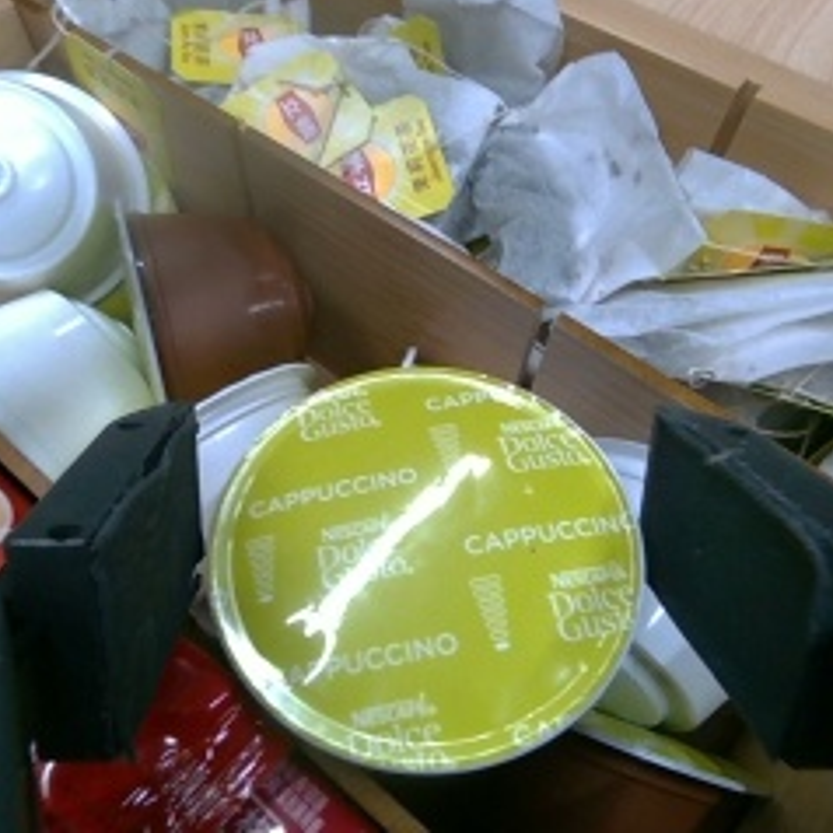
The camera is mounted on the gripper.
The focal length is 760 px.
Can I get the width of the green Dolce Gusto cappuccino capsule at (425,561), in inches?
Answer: roughly 2.0 in
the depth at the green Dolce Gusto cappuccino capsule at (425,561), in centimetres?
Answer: roughly 9.1 cm
